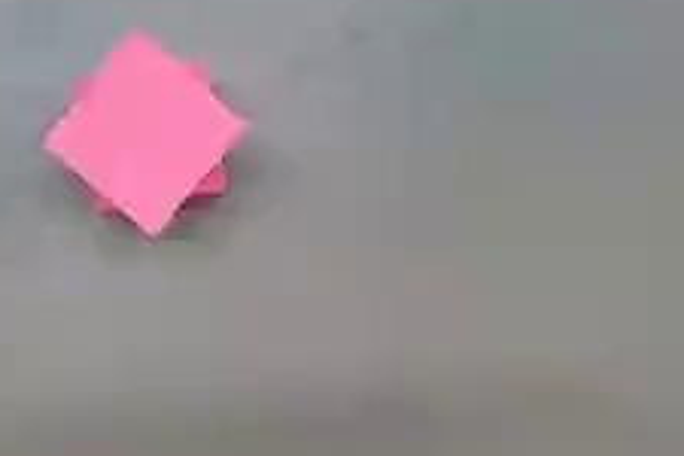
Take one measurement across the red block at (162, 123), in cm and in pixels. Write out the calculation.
Real size ≈ 6.6 cm
Opposite edges: (92, 194), (208, 78)
Apparent size = √((208 - 92)² + (194 - 78)²) = 164 px
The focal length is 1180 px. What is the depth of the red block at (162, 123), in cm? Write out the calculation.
Depth = focal length · real size / apparent size = 1180 · 6.6 / 164 = 47.5 cm
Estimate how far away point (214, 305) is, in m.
0.61
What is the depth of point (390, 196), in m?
0.60
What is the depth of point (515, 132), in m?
0.60
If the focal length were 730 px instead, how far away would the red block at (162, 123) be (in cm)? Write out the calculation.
Depth = focal length · real size / apparent size = 730 · 6.6 / 164 = 29.4 cm
